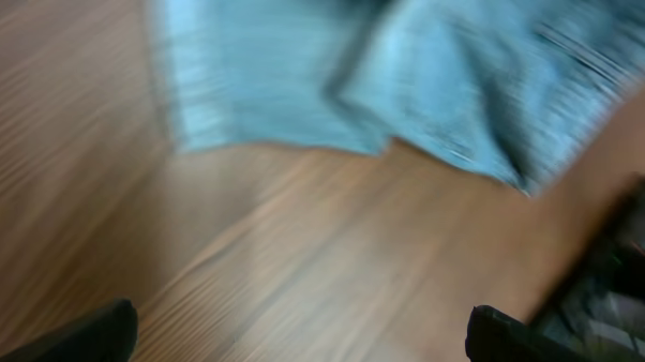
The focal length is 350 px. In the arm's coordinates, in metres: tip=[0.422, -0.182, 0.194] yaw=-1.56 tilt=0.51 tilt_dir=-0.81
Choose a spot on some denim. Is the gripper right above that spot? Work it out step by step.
Denim: at (486, 79)
Spot straight below the gripper: (208, 207)
Error right in the picture ≈ 0.292 m
Error up in the picture ≈ 0.124 m
Picture right, in the arm's axes = (cos(yaw), sin(yaw)) = (cos(-1.56), sin(-1.56)) = (0.011, -1.000)
Picture up, in the arm's axes = (-sin(yaw), cos(yaw)) = (1.000, 0.011)
Move = error right * picture right + error up * picture up = 0.292 * (0.011, -1.000) + 0.124 * (1.000, 0.011) = (0.127, -0.291) m
New position = tip + move = (0.422, -0.182) + (0.127, -0.291) = (0.549, -0.473) m
Distance to move = sqrt(0.127^2 + (-0.291)^2) = 0.318 m
Lined up (within 0.02 m)? 0.318 >= 0.02, so no
